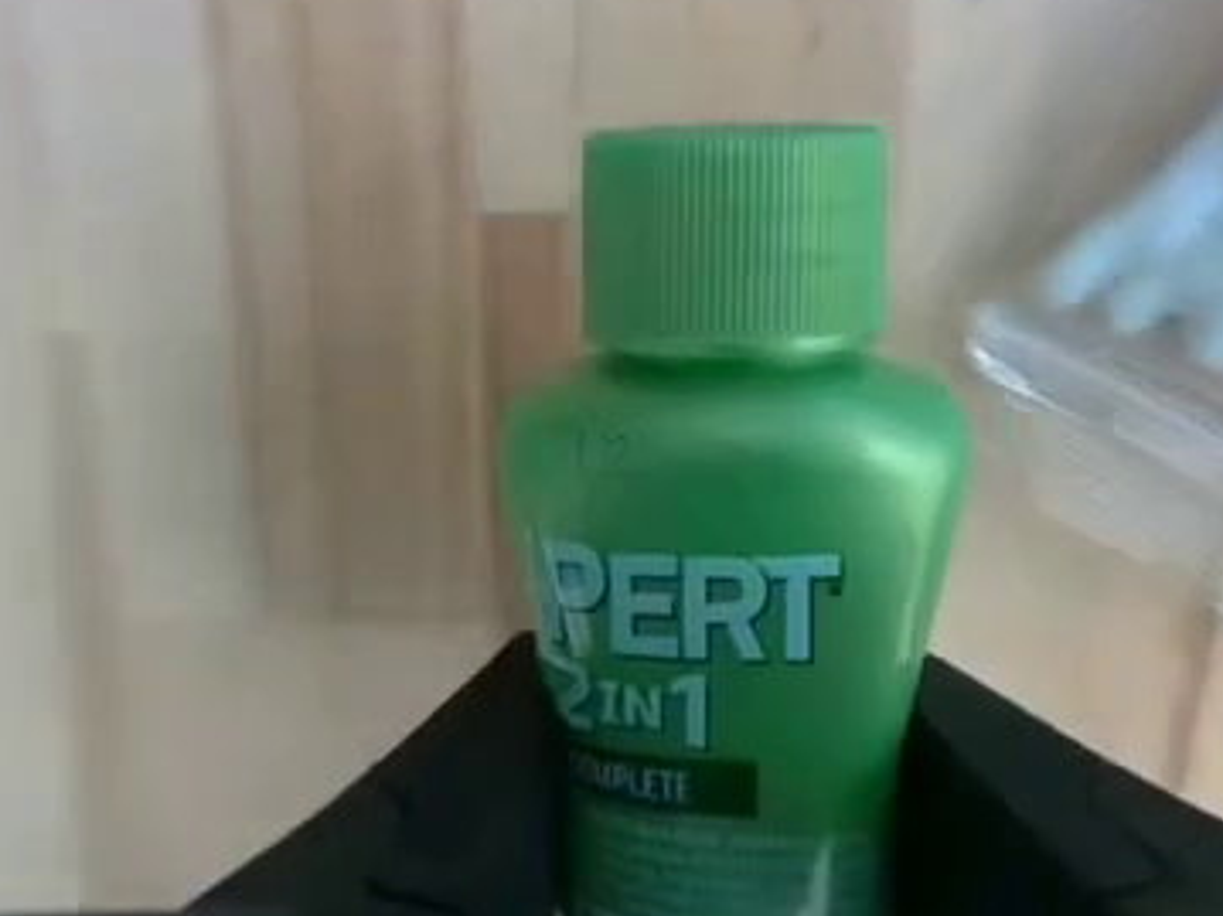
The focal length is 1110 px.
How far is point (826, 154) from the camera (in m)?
0.075
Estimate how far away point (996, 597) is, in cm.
13.1
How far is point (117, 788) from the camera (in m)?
0.142
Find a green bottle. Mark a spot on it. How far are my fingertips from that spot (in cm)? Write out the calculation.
Where the fingertips would meet: pixel (726, 690), depth ≈ 10.9 cm
Green bottle: pixel (734, 478), depth ≈ 7.5 cm
Forward = object depth - fingertip depth = 7.5 - 10.9 = -3.4 cm
Right of the fingertips ≈ -0.3 cm
Down from the fingertips ≈ -2.0 cm
Total distance = √(forward² + right² + down²) = √((-3.4)² + (-0.3)² + (-2.0)²) = 4.0 cm
